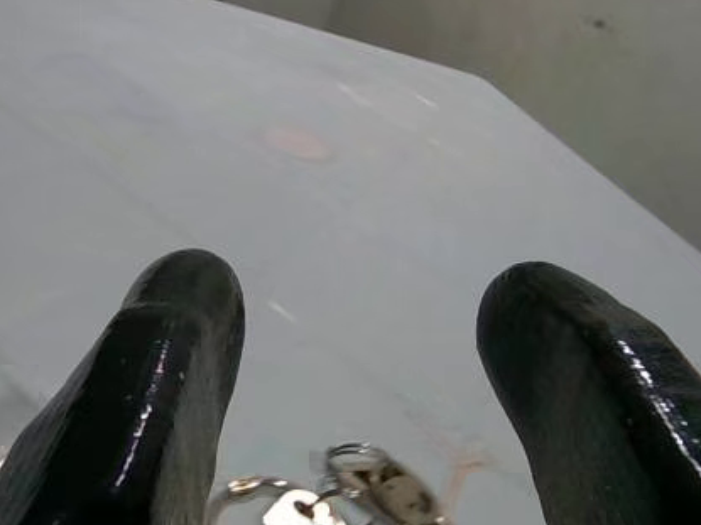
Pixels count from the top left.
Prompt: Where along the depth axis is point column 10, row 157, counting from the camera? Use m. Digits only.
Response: 0.318

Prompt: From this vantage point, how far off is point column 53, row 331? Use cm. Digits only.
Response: 23.1

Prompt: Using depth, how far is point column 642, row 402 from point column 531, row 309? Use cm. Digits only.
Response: 2.5

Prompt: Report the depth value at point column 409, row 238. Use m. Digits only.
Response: 0.407

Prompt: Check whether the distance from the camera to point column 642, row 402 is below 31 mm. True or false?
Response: False

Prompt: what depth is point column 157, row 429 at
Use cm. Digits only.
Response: 6.2

